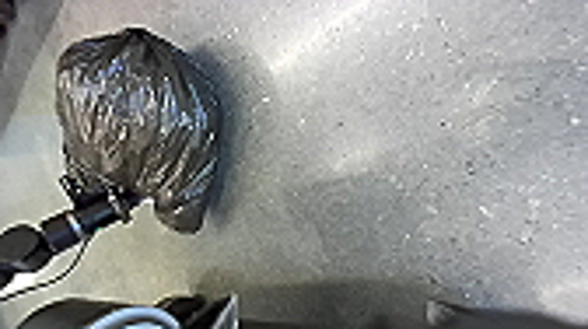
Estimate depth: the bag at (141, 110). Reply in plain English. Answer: The depth is 45.4 centimeters.
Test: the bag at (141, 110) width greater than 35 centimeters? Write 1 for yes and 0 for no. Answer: 0
